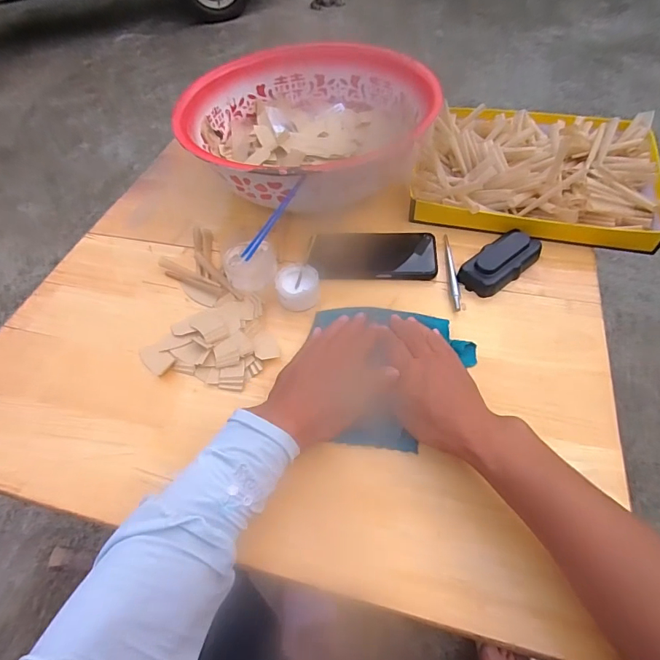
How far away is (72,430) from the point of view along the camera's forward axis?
0.42 metres

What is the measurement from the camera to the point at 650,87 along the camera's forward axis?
171.6cm

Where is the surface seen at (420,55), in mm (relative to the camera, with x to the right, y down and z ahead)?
(442, -1336, 2041)

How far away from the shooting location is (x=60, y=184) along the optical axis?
1.61m

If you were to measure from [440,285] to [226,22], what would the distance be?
2566 millimetres

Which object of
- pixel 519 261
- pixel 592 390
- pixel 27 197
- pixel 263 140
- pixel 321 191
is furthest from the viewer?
pixel 27 197

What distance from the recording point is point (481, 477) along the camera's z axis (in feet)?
1.12

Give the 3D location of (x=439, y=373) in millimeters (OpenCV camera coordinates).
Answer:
(104, 41, 399)

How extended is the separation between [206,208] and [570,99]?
5.737ft

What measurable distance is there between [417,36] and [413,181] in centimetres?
189.1

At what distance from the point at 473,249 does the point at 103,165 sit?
1.67 metres

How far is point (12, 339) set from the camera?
1.602 ft

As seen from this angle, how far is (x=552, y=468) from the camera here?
31.7 cm

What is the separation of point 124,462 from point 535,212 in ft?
1.79

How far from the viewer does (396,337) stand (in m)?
0.43

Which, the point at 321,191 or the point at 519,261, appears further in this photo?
the point at 321,191

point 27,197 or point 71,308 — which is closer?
point 71,308

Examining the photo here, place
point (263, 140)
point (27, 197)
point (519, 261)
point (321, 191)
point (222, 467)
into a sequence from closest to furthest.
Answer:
point (222, 467) < point (519, 261) < point (321, 191) < point (263, 140) < point (27, 197)

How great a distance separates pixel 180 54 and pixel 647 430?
2.54 metres

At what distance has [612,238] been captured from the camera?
487mm

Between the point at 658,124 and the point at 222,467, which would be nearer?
the point at 222,467

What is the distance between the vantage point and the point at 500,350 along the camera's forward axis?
0.46m

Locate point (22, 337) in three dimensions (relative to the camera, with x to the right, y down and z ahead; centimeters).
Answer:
(-35.9, 0.9, 48.9)
